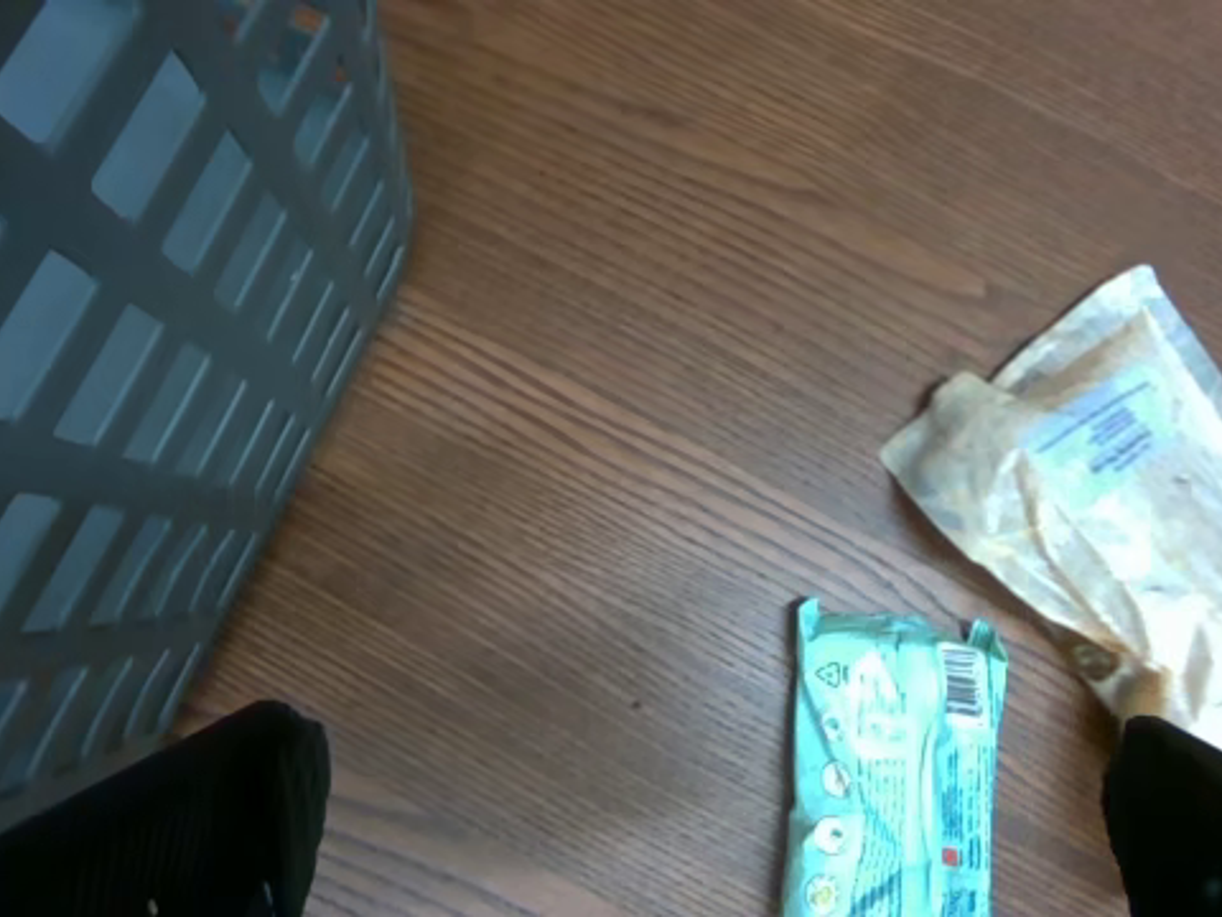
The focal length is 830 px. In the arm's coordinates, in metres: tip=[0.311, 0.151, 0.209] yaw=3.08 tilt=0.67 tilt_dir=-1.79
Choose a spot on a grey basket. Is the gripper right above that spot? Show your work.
Grey basket: at (151, 207)
Going straight down, the gripper lands at: (631, 668)
Error right in the image ≈ -0.091 m
Error up in the image ≈ 0.085 m
Image right, in the arm's axes = (cos(yaw), sin(yaw)) = (cos(3.08), sin(3.08)) = (-0.998, 0.062)
Image up, in the arm's axes = (-sin(yaw), cos(yaw)) = (-0.062, -0.998)
Move = error right * image right + error up * image up = -0.091 * (-0.998, 0.062) + 0.085 * (-0.062, -0.998) = (0.086, -0.090) m
Target = tip + move = (0.311, 0.151) + (0.086, -0.090) = (0.397, 0.061) m
Distance to move = sqrt(0.086^2 + (-0.090)^2) = 0.124 m
Lined up (within 0.02 m)? 0.124 >= 0.02, so no
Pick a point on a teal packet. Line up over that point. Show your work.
Teal packet: at (897, 711)
Going straight down, the gripper lands at: (631, 668)
Error right in the image ≈ 0.094 m
Error up in the image ≈ -0.014 m
Image right, in the arm's axes = (cos(yaw), sin(yaw)) = (cos(3.08), sin(3.08)) = (-0.998, 0.062)
Image up, in the arm's axes = (-sin(yaw), cos(yaw)) = (-0.062, -0.998)
Move = error right * image right + error up * image up = 0.094 * (-0.998, 0.062) + (-0.014) * (-0.062, -0.998) = (-0.093, 0.020) m
Target = tip + move = (0.311, 0.151) + (-0.093, 0.020) = (0.218, 0.171) m
Distance to move = sqrt((-0.093)^2 + 0.020^2) = 0.095 m
Lined up to begin with (within 0.02 m)? 0.095 >= 0.02, so no
